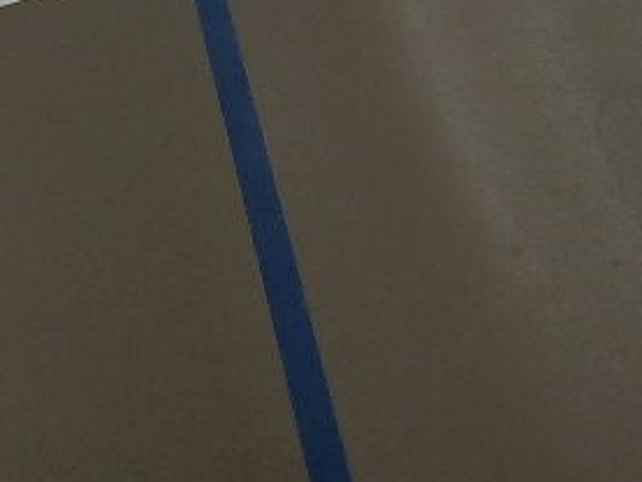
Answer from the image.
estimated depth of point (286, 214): 30.1 cm
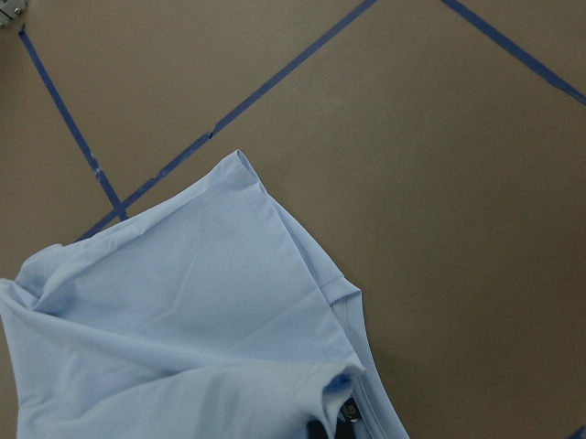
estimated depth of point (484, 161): 35.9 cm
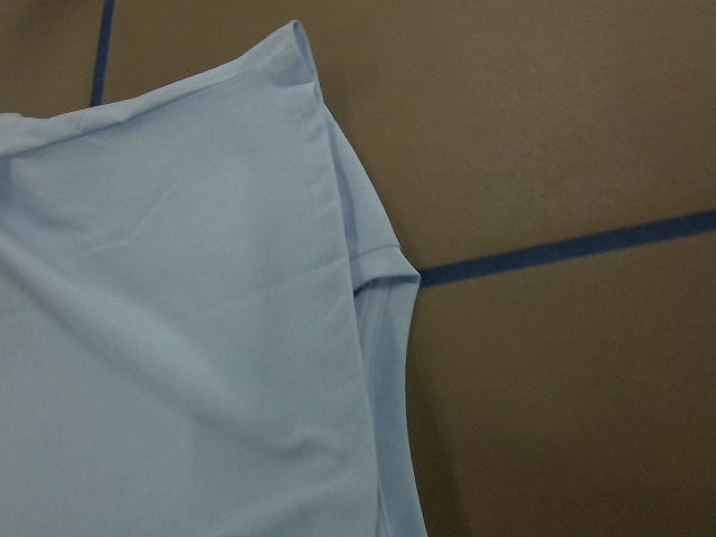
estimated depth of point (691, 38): 26.3 cm
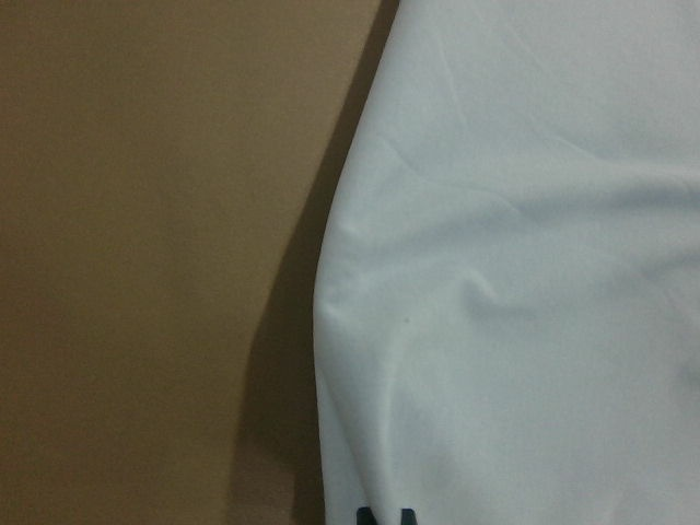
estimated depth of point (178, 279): 16.3 cm
